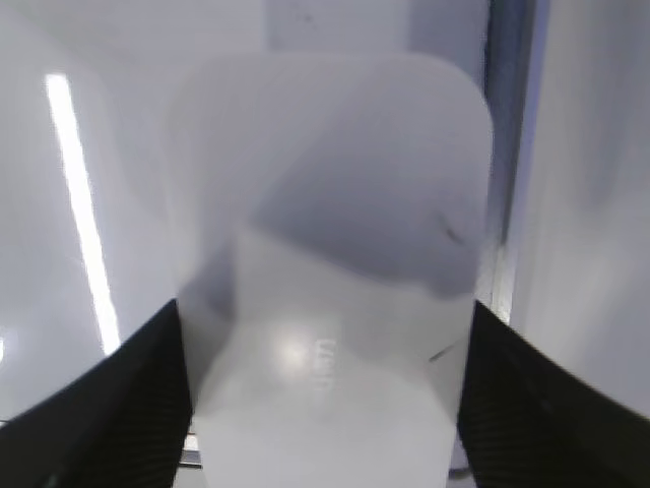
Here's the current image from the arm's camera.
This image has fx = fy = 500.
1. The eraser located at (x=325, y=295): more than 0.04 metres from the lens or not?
yep
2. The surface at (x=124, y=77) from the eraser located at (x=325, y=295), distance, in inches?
5.5 inches
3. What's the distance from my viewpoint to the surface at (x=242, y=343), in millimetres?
104 millimetres
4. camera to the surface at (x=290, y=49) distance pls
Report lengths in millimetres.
181 millimetres
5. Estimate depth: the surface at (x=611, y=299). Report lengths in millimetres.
217 millimetres
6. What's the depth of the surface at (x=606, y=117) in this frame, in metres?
0.186 metres
